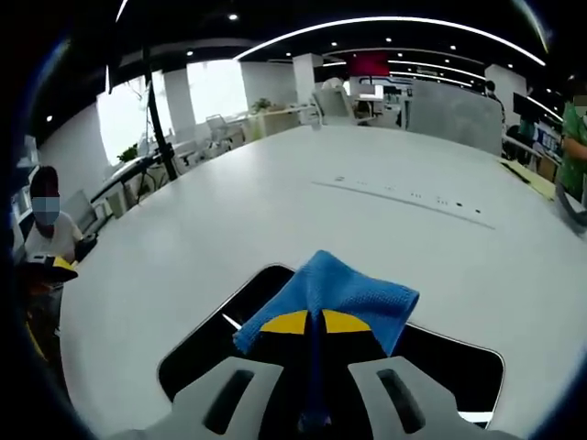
Looking at this photo, what's the depth of the point at 440,286? Give it in mm. Digits only. 131
What's the range from the camera to the point at 187,121? Give it in mm. Digits only. 3459
distance from camera to the point at 345,311? Give it in mm. Digits only. 110
What's the distance from my viewpoint to the point at 178,277? Give it in mm. Digits only. 178
